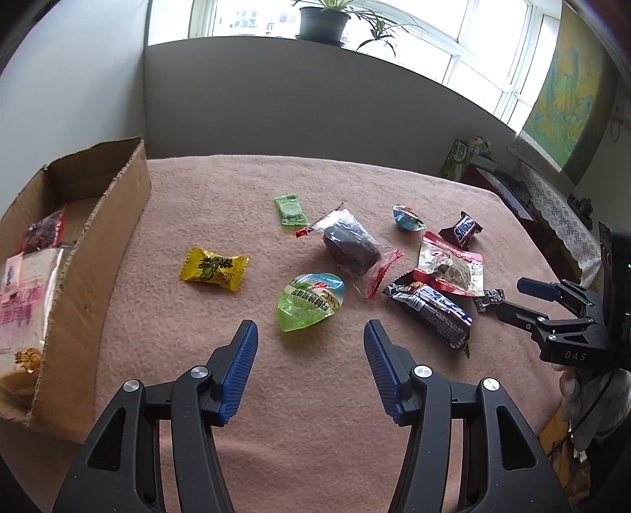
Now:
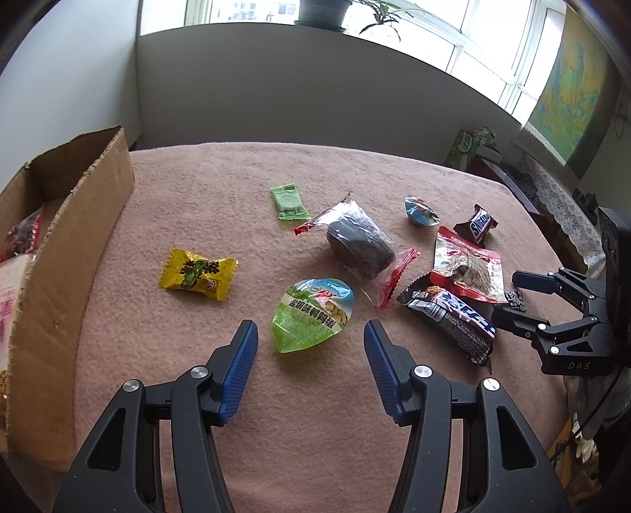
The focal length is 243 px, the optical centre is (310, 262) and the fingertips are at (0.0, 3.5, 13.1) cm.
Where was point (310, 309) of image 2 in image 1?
[308, 297]
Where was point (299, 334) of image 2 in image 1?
[299, 316]
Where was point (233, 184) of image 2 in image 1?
[241, 194]
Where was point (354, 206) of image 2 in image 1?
[347, 213]
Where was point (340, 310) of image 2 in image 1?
[333, 298]
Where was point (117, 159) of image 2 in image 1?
[139, 167]
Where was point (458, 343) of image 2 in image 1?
[437, 330]
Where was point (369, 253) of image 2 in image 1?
[358, 252]
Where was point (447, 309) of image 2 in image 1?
[426, 300]
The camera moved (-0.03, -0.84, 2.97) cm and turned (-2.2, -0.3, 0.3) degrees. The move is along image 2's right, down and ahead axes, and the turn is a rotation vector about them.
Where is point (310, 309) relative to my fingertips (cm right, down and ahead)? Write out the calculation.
Match in image 1: (308, 297)
Lens distortion: small
Without the rotation = (308, 297) rotated by (2.2, 0.3, -0.3) degrees = (309, 288)
Disparity in y = 288 - 309 = -21 px
Pixels from centre = 288 - 262 = 26 px
Depth = (focal length * move down - pixels from centre * move ahead) / disparity = (243 * (-0.84) - 26 * 2.97) / (-21) = (-204.12 - 77.22) / (-21) = -281.34 / (-21) = 13.4 cm
Right of the camera = (x - centre x) * depth / focal length = (310 - 310) * 13.4 / 243 = 0.0 cm
Down from the camera = (y - centre y) * depth / focal length = (309 - 262) * 13.4 / 243 = 2.6 cm
Offset = (right, down, depth) - fingertips = (0.0, 2.6, 13.4) - (0.0, 3.5, 13.1) = (0.0, -0.9, 0.3) cm
Would closing now pinch that exact spot? maybe
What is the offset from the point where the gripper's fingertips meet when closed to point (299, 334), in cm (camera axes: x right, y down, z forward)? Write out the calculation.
Match in image 1: (299, 316)
Lens distortion: small
Without the rotation = (299, 316) rotated by (2.2, 0.3, -0.3) degrees = (301, 306)
Disparity in y = 306 - 334 = -28 px
Pixels from centre = 306 - 262 = 44 px
Depth = (focal length * move down - pixels from centre * move ahead) / disparity = (243 * (-0.84) - 44 * 2.97) / (-28) = (-204.12 - 130.68) / (-28) = -334.8 / (-28) = 12.0 cm
Right of the camera ≈ -0.6 cm
Down from the camera ≈ 3.7 cm
Offset = (right, down, depth) - fingertips = (-0.6, 3.7, 12.0) - (0.0, 3.5, 13.1) = (-0.6, 0.2, -1.1) cm
Would closing now pinch that exact spot? yes
